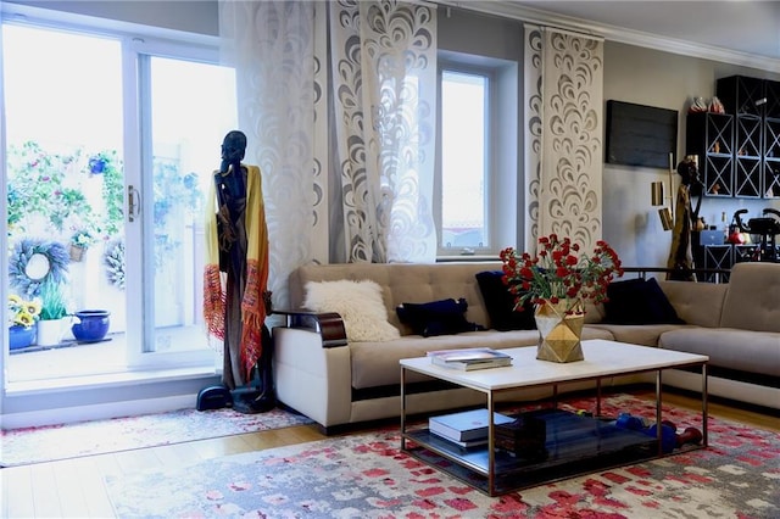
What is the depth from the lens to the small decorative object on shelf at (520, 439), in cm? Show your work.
Opposite edges: (494, 436), (546, 436)
Physical size across the line of sight ≈ 21.3 cm
Size in the image = 546 − 494 = 52 px
Focal length ≈ 650 px
Depth = focal length × physical size / size in the image = 650 × 21.3 / 52 = 266.2 cm
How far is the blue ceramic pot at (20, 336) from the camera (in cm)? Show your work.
Opposite edges: (8, 337), (35, 337)
Physical size across the line of sight ≈ 16.8 cm
Size in the image = 35 − 8 = 27 px
Depth = focal length × physical size / size in the image = 650 × 16.8 / 27 = 404.4 cm
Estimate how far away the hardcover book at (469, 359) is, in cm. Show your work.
Opposite edges: (431, 362), (511, 357)
Physical size across the line of sight ≈ 33.5 cm
Size in the image = √((511 − 431)² + (362 − 357)²) = 80 px
Depth = focal length × physical size / size in the image = 650 × 33.5 / 80 = 272.2 cm
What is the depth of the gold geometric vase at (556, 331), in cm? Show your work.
Opposite edges: (561, 300), (561, 363)
Physical size across the line of sight ≈ 27.4 cm
Size in the image = 363 − 300 = 63 px
Depth = focal length × physical size / size in the image = 650 × 27.4 / 63 = 282.7 cm
